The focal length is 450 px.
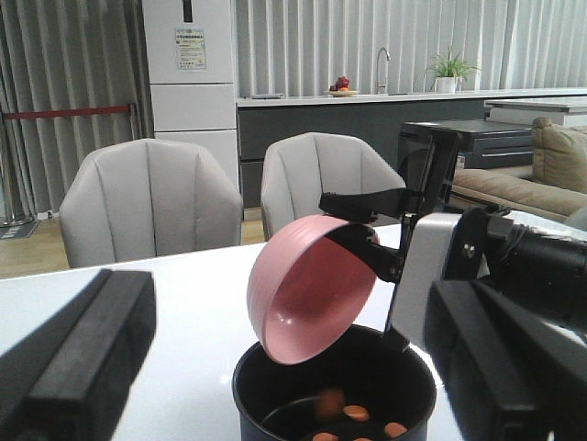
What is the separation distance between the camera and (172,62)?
3006 mm

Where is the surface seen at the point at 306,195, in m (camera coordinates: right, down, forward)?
(0.040, -0.015, 1.427)

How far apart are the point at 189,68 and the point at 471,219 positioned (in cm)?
304.6

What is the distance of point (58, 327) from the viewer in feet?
0.308

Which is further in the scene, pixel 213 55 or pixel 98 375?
pixel 213 55

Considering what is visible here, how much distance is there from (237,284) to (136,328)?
658 millimetres

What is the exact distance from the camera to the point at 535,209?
154.5 centimetres

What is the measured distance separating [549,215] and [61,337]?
5.393 ft

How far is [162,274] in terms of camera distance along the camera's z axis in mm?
794

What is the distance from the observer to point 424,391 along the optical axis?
0.375 m

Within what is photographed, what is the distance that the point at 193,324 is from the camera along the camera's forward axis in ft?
2.070

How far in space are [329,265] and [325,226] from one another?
8.2cm

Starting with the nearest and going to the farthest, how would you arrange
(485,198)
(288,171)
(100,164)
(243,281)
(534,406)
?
(534,406) → (243,281) → (100,164) → (288,171) → (485,198)

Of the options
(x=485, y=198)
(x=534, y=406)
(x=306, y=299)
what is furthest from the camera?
(x=485, y=198)

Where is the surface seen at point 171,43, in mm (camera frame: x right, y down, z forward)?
(-804, -1026, 2974)

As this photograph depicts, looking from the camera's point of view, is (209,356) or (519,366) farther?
(209,356)

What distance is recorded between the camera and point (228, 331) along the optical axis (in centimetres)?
61.4

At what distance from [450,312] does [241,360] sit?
0.338 metres

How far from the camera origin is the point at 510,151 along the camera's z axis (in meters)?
2.113

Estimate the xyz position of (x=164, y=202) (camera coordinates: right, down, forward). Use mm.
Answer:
(-382, 7, 1325)

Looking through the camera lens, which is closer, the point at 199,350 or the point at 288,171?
the point at 199,350

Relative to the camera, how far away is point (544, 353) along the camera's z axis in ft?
0.247

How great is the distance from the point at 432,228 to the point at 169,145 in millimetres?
1216
